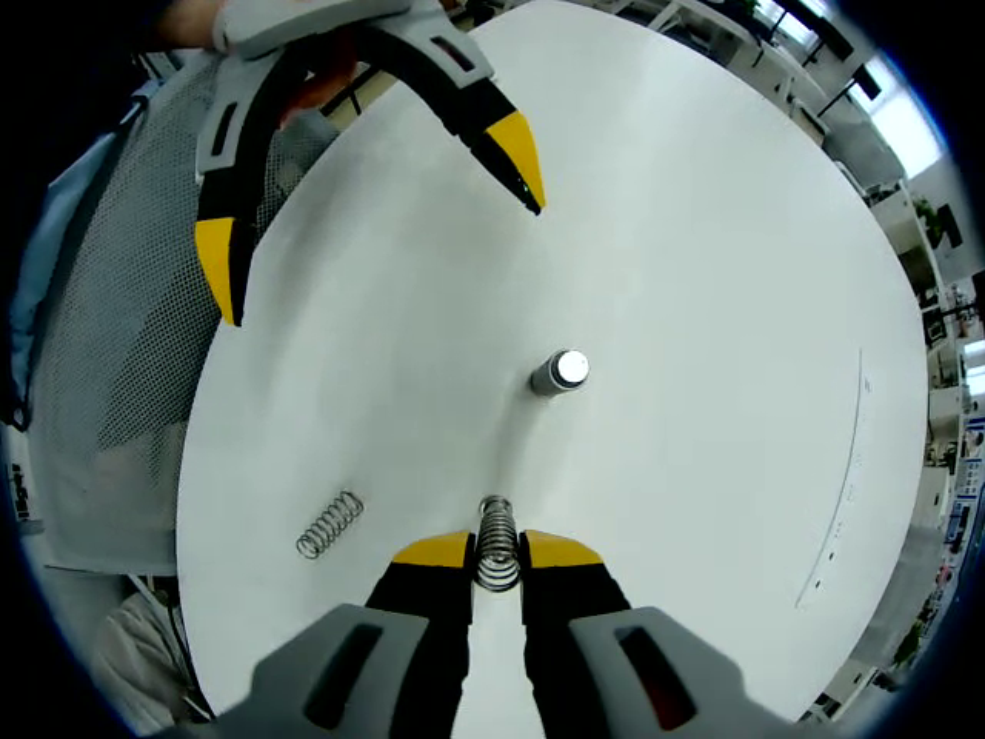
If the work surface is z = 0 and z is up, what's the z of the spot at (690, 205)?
0.0 centimeters
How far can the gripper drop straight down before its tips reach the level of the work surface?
4.3 centimeters
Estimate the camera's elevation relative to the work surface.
17.4 centimeters
